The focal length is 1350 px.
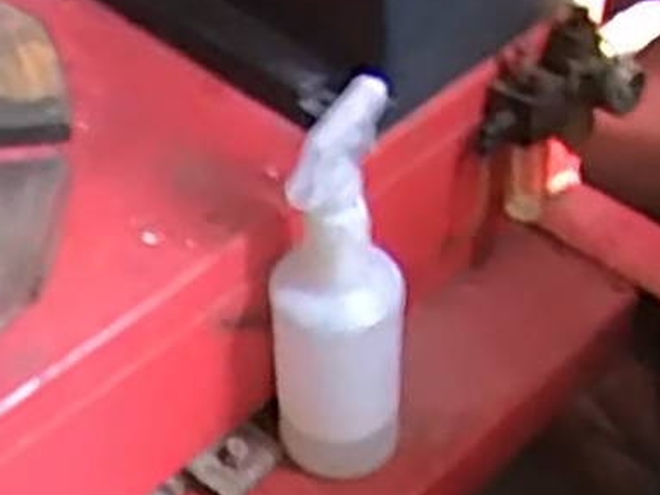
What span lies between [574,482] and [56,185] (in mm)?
581

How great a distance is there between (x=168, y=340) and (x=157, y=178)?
0.124m

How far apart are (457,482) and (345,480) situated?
96 millimetres

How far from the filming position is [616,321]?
1099 mm

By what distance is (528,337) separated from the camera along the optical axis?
1.068m

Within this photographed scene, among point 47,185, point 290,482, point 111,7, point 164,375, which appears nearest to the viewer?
point 47,185

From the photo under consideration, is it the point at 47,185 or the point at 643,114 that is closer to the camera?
the point at 47,185

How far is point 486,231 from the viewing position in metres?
1.094

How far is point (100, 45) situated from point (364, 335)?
311mm

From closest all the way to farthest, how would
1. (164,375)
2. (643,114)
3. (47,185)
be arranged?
(47,185), (164,375), (643,114)

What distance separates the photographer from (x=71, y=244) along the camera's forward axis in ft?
2.826

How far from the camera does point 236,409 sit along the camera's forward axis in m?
0.975

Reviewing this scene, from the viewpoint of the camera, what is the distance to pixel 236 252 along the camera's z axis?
0.868 metres

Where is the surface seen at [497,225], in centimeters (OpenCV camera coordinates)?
(13.7, -1.8, 110.6)

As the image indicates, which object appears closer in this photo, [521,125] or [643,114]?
[521,125]

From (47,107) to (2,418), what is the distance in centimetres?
19.5

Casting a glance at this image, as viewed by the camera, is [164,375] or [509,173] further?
[509,173]

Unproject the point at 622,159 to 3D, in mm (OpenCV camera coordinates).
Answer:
(301, -90, 1387)

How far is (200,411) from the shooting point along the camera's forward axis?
936mm

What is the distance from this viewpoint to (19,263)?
1.967 ft

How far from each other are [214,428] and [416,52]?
0.303m

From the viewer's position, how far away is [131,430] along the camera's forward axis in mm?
882

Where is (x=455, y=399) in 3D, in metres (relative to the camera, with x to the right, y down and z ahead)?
(0.095, 0.115, 1.019)
